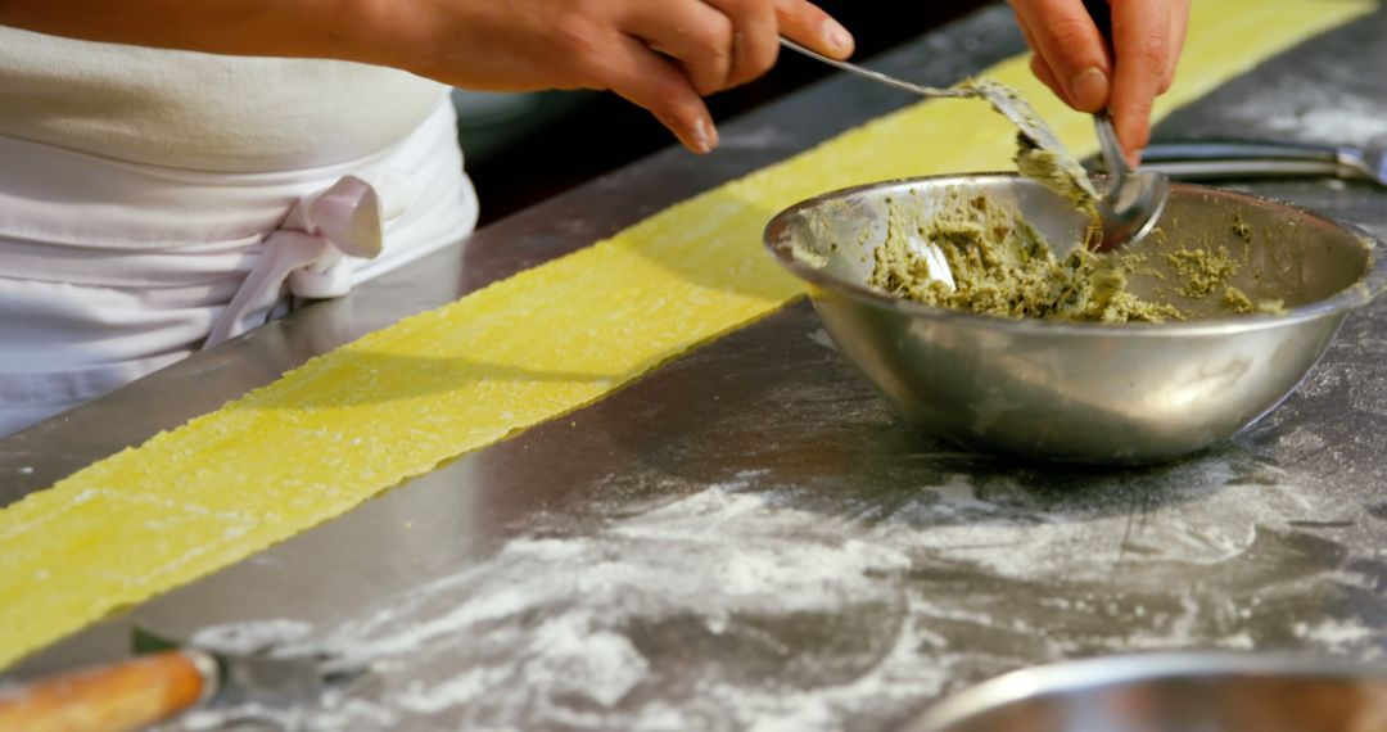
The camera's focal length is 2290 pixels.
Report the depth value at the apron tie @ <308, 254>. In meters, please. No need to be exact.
1.18
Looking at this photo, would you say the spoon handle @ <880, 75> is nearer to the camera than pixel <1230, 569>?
no
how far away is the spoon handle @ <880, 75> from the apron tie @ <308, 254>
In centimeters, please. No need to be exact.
32
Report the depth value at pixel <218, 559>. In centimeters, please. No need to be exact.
92
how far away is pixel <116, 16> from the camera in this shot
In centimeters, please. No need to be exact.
97
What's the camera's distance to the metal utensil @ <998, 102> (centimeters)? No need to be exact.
109
